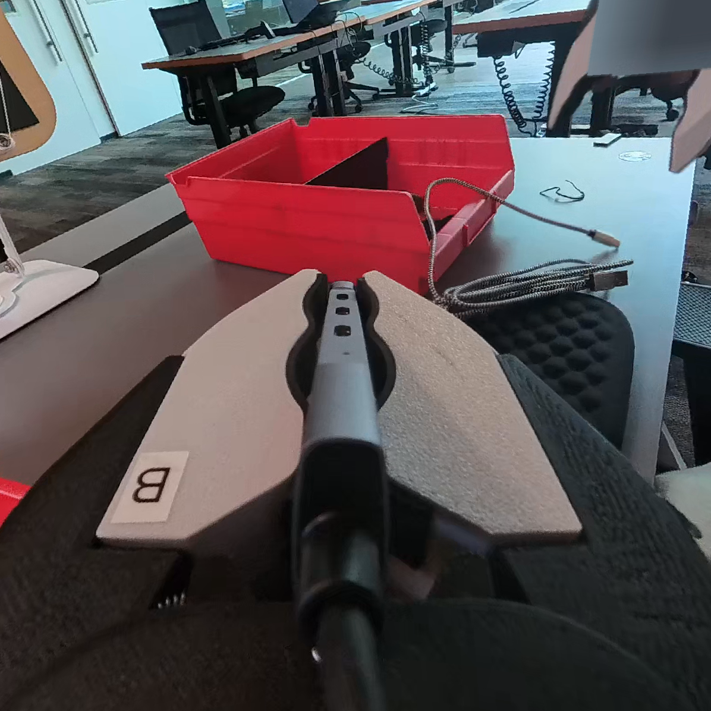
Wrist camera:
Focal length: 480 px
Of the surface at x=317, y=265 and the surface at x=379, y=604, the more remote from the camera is the surface at x=317, y=265.
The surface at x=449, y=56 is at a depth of 457.6 centimetres.
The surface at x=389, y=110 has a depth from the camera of 380.4 centimetres.
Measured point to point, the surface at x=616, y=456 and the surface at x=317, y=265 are 39.3 centimetres apart.
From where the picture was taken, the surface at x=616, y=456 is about 7.6 centimetres away.
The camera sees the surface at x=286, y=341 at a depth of 9.8 centimetres.
